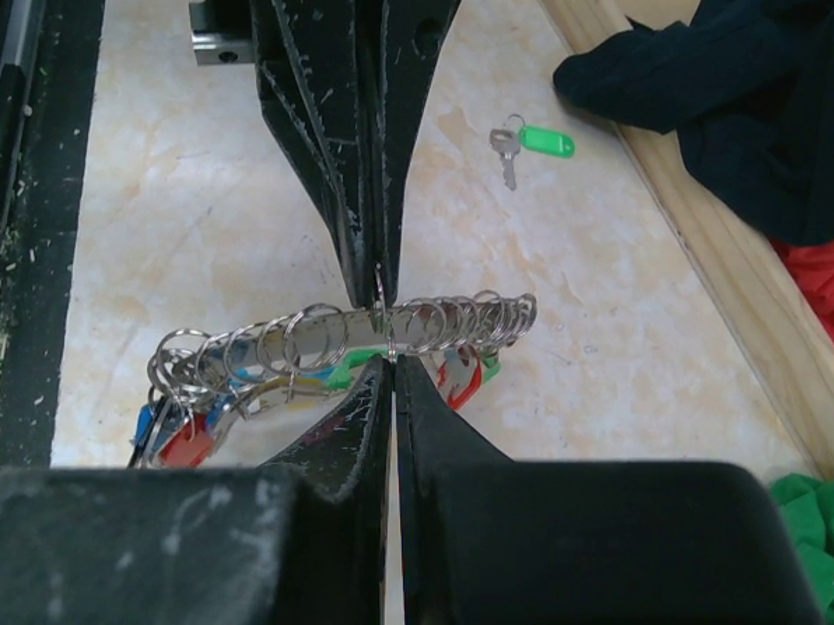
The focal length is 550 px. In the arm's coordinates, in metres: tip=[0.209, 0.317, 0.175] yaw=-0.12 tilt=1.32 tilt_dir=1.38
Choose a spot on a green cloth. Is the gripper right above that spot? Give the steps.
Green cloth: at (822, 512)
Going straight down, the gripper lands at: (311, 458)
Error right in the picture ≈ 0.296 m
Error up in the picture ≈ -0.025 m
Picture right, in the arm's axes = (cos(yaw), sin(yaw)) = (cos(-0.12), sin(-0.12)) = (0.993, -0.120)
Picture up, in the arm's axes = (-sin(yaw), cos(yaw)) = (0.120, 0.993)
Move = error right × picture right + error up × picture up = 0.296 × (0.993, -0.120) + (-0.025) × (0.120, 0.993) = (0.291, -0.060) m
New position = tip + move = (0.209, 0.317) + (0.291, -0.060) = (0.500, 0.257) m
Distance to move = √(0.291² + (-0.060)²) = 0.297 m
Lined up (within 0.02 m)? 0.297 ≥ 0.02, so no
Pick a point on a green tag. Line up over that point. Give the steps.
Green tag: at (545, 141)
Going straight down, the gripper lands at: (311, 458)
Error right in the picture ≈ 0.159 m
Error up in the picture ≈ 0.244 m
Picture right, in the arm's axes = (cos(yaw), sin(yaw)) = (cos(-0.12), sin(-0.12)) = (0.993, -0.120)
Picture up, in the arm's axes = (-sin(yaw), cos(yaw)) = (0.120, 0.993)
Move = error right × picture right + error up × picture up = 0.159 × (0.993, -0.120) + 0.244 × (0.120, 0.993) = (0.187, 0.223) m
New position = tip + move = (0.209, 0.317) + (0.187, 0.223) = (0.396, 0.540) m
Distance to move = √(0.187² + 0.223²) = 0.291 m
Lined up before the move (within 0.02 m)? 0.291 ≥ 0.02, so no
